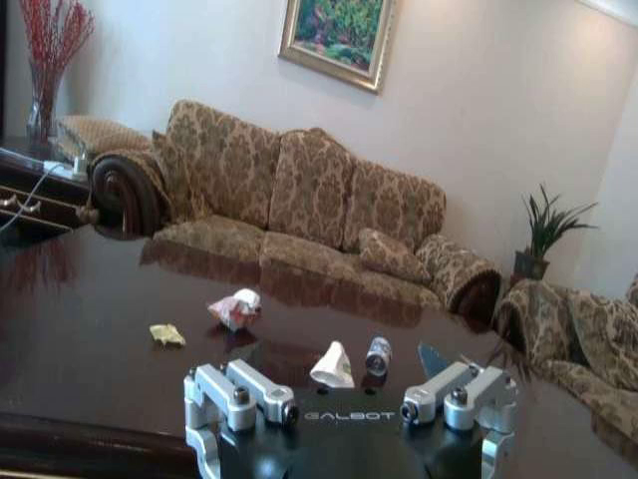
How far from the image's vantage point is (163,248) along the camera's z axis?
1210 millimetres

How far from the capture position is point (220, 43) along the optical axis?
7.938 ft

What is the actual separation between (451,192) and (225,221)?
190.5 cm

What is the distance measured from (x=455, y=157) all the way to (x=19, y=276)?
9.241ft

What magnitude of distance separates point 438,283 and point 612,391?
2.902 ft

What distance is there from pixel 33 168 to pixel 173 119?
78.7cm

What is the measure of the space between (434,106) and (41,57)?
283.2 centimetres

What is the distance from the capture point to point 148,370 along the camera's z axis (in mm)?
614

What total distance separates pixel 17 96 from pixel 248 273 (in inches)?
92.24

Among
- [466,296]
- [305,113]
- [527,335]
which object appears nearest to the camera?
[527,335]

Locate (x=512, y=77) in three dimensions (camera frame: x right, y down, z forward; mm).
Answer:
(1603, -1063, 2767)

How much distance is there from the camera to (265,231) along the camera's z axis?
228.3 cm

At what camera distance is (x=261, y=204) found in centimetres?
227.4

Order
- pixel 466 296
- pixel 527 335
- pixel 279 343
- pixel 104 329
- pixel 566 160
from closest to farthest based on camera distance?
1. pixel 104 329
2. pixel 279 343
3. pixel 527 335
4. pixel 466 296
5. pixel 566 160

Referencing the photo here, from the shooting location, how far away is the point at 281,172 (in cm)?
231.7

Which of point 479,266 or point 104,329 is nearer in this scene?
point 104,329

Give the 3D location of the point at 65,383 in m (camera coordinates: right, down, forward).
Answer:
(-0.434, 0.176, 0.532)

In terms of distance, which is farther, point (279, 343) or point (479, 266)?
point (479, 266)

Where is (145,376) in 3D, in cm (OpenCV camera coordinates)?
(-33.6, 18.7, 59.8)

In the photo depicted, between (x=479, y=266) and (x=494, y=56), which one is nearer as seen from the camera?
(x=479, y=266)

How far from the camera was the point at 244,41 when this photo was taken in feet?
8.014

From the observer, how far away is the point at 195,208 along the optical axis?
1.904 meters

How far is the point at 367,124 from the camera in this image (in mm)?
2664
